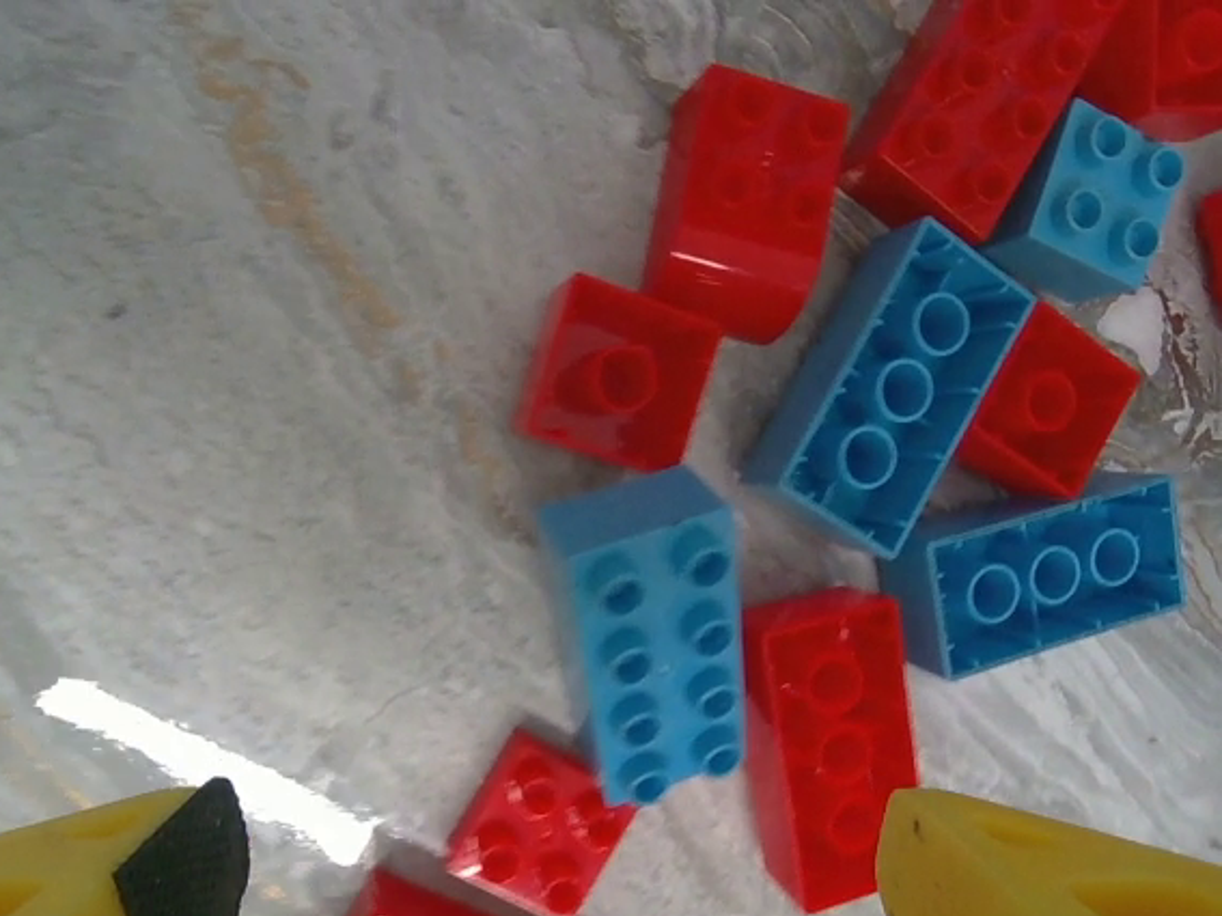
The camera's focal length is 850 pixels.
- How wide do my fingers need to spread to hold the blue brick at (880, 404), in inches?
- Roughly 1.4 in.
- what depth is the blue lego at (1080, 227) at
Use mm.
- Roughly 180 mm.
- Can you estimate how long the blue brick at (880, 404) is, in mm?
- Roughly 65 mm.
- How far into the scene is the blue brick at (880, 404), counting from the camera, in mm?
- Roughly 172 mm.
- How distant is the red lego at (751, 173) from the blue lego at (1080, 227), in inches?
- Roughly 3.0 in.
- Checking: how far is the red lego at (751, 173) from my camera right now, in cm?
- Roughly 16.6 cm.
